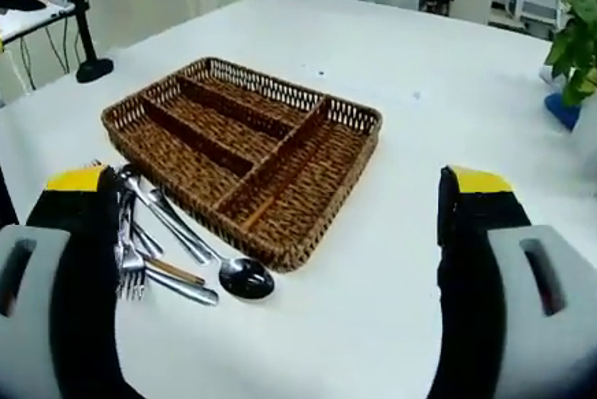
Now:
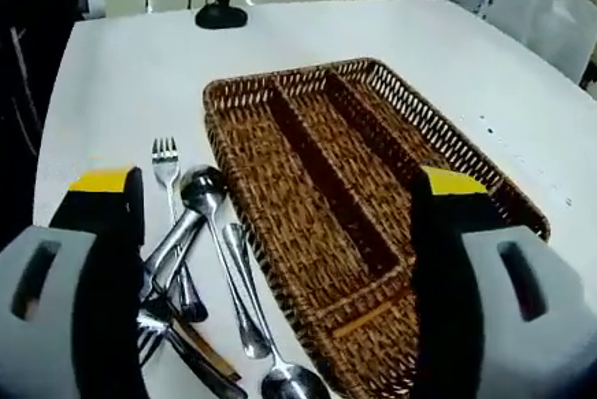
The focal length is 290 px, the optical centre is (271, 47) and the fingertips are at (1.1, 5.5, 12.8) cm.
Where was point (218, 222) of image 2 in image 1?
[143, 192]
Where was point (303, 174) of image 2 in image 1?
[183, 146]
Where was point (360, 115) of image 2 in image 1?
[211, 98]
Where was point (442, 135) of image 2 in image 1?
[273, 88]
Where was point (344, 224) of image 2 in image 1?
[219, 162]
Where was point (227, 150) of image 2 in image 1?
[133, 147]
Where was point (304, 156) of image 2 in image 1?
[180, 135]
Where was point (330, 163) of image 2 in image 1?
[199, 133]
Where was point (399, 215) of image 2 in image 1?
[257, 147]
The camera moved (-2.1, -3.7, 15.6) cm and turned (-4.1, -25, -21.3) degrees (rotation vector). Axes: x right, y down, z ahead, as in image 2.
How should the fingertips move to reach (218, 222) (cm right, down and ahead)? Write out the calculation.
Same point in image 1: (143, 192)
Lens distortion: too large to triangulate
Depth by eye ≈ 22.2 cm
Right of the camera ≈ -4.7 cm
Down from the camera ≈ 15.6 cm
From the fingertips = (right, down, depth) - fingertips = (-4.7, 15.6, 22.2) - (1.1, 5.5, 12.8) = (-5.8, 10.1, 9.4) cm
Would the fingertips close on that exact spot? no
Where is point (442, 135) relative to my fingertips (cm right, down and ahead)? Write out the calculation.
Same point in image 1: (273, 88)
Lens distortion: too large to triangulate
Depth by eye ≈ 29.9 cm
Right of the camera ≈ 21.1 cm
Down from the camera ≈ 10.7 cm
From the fingertips = (right, down, depth) - fingertips = (21.1, 10.7, 29.9) - (1.1, 5.5, 12.8) = (20.0, 5.2, 17.1) cm
Would the fingertips close on that exact spot? no
